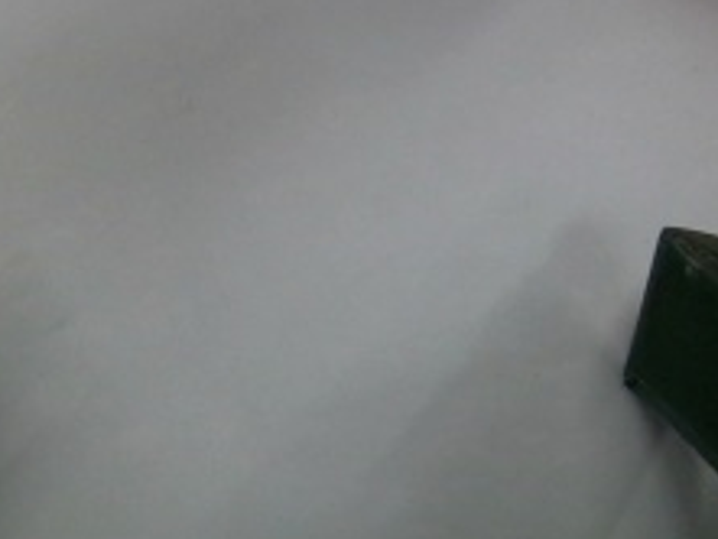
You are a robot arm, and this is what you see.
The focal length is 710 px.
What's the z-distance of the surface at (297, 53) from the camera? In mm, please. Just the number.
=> 122
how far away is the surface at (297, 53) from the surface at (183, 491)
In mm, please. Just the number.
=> 75
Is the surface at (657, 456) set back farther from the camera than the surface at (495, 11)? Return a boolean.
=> False
